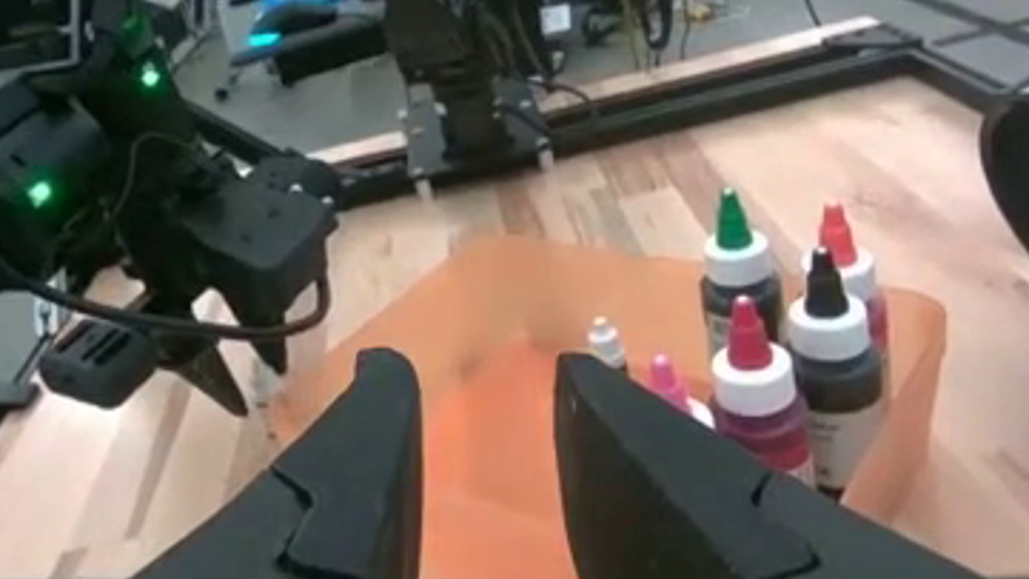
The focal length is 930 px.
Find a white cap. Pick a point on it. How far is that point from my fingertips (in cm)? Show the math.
Where the fingertips would meet: at (488, 385), depth ≈ 10.9 cm
White cap: at (753, 392), depth ≈ 31.4 cm
Forward = object depth - fingertip depth = 31.4 - 10.9 = 20.5 cm
Right of the fingertips ≈ 11.0 cm
Down from the fingertips ≈ 3.7 cm
Total distance = √(forward² + right² + down²) = √(20.5² + 11.0² + 3.7²) = 23.6 cm
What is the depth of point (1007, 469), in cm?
37.6
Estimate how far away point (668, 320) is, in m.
0.47
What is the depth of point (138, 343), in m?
0.42
